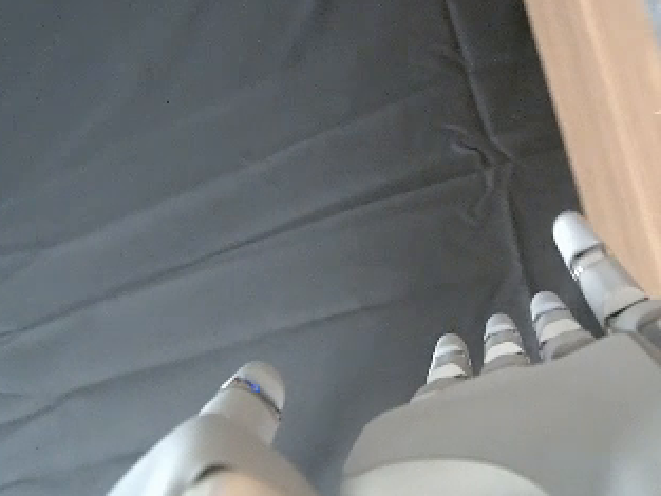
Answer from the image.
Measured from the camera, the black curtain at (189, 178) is 63cm away.
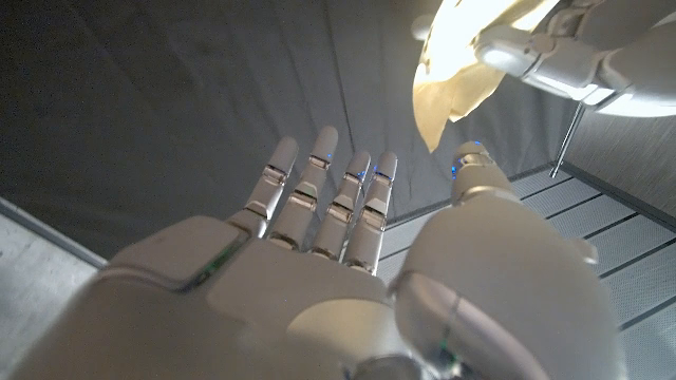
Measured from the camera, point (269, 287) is 6cm away.
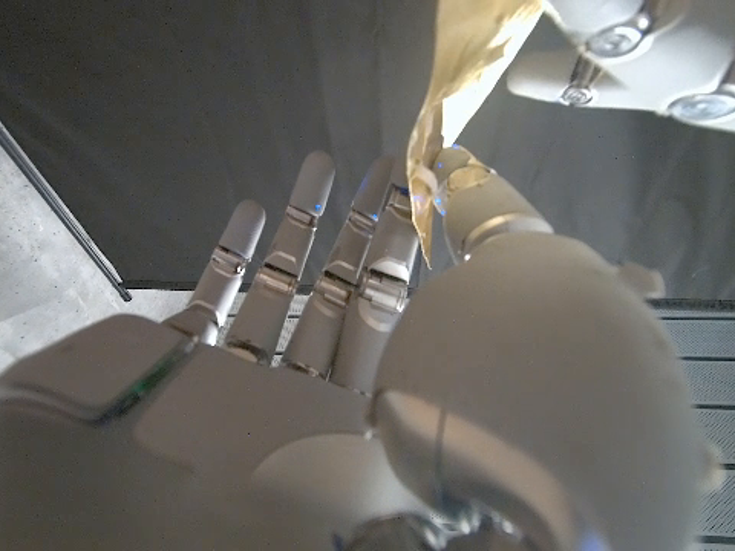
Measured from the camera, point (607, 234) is 70cm away.
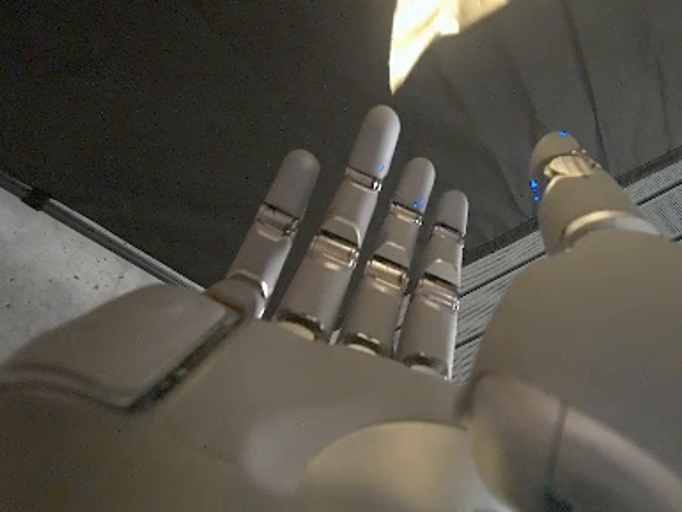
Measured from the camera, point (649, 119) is 57cm away.
